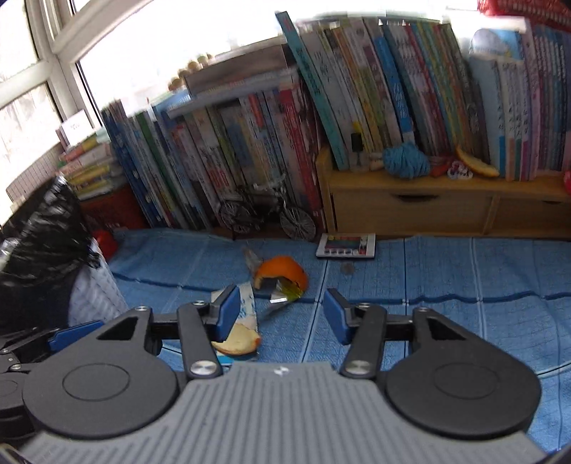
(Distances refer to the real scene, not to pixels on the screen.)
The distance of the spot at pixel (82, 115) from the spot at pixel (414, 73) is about thirty-five inches.
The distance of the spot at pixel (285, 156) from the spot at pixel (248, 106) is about four inches.
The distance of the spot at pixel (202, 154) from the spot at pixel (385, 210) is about twelve inches.
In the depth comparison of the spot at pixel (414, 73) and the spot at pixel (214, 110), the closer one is the spot at pixel (414, 73).
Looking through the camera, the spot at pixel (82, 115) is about twenty-four inches away.
